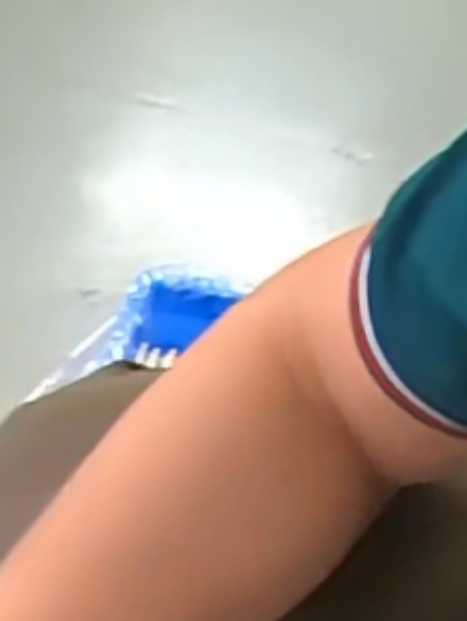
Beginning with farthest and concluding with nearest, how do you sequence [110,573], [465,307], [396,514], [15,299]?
[15,299] > [396,514] > [110,573] > [465,307]

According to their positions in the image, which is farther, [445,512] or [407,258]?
[445,512]

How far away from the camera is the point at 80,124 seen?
1.28 meters

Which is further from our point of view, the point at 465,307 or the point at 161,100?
the point at 161,100

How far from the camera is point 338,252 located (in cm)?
40.2

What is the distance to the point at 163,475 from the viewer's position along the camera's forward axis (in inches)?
14.67

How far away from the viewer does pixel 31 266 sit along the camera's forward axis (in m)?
1.21

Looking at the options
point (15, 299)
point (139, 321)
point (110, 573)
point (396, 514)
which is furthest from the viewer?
point (15, 299)

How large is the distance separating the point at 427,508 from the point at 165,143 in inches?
36.79

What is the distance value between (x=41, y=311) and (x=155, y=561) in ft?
2.79

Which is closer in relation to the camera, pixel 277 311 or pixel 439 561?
pixel 277 311

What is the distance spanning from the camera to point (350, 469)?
0.40 metres

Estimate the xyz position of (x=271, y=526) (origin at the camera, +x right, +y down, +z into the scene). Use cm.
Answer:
(1.3, 7.3, 39.0)

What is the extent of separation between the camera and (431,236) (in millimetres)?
337

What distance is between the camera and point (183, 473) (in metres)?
0.38

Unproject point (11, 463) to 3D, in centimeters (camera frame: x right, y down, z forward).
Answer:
(-8.9, 6.1, 47.3)

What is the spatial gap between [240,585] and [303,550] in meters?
0.03

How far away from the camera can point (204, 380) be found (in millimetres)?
379

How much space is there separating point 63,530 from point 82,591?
2.0 centimetres

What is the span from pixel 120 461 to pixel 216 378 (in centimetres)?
4.0

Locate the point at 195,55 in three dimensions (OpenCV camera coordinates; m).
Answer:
(-0.044, -0.299, 1.344)

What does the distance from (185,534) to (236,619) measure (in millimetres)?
37

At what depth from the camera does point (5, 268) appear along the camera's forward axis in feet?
3.96
